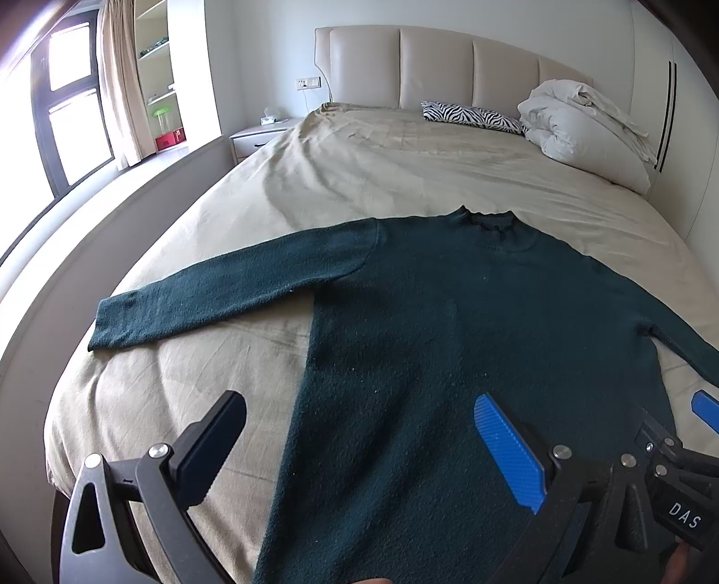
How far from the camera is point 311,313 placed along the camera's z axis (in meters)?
0.29

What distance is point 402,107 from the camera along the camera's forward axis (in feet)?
4.64

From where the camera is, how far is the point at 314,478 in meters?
0.17

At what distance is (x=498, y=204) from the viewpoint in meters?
0.49

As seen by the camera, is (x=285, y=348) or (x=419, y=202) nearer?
(x=285, y=348)

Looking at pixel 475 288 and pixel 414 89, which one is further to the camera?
pixel 414 89

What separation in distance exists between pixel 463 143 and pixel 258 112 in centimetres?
185.6

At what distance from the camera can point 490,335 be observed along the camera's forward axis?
25.1 centimetres

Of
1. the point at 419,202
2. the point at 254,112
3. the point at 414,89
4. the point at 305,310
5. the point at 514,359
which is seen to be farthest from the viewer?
the point at 254,112

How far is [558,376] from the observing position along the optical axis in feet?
0.69

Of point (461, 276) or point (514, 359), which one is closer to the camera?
point (514, 359)

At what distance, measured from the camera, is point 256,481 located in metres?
0.17

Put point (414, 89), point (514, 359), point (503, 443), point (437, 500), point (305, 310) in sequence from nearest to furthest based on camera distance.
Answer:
point (503, 443) → point (437, 500) → point (514, 359) → point (305, 310) → point (414, 89)

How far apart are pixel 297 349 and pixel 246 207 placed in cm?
34.5

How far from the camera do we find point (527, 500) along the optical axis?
2.25 inches

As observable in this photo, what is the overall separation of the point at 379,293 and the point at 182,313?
0.787ft

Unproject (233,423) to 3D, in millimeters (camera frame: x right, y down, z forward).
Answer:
(-50, 51, 93)

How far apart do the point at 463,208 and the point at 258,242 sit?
34.0 cm

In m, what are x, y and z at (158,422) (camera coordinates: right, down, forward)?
(-0.197, 0.125, 0.195)

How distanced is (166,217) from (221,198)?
3.360ft

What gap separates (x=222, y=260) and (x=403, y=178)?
40.7 centimetres

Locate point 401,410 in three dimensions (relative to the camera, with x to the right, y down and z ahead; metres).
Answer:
(0.034, 0.094, 0.205)

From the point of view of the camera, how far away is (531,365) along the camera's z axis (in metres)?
0.22
